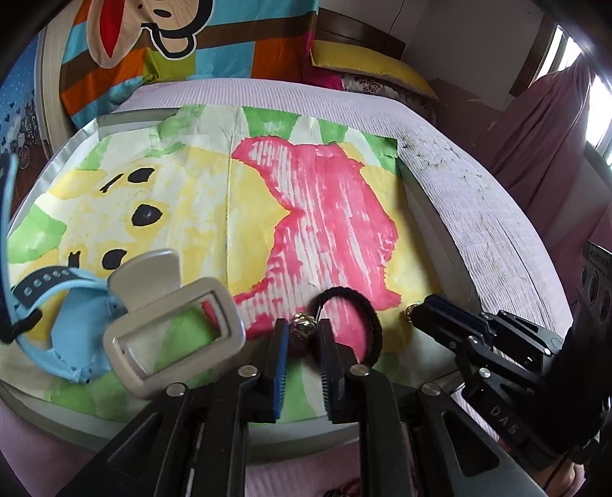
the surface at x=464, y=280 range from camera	6.7 inches
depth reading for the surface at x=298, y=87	11.6 inches
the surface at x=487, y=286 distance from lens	7.6 inches
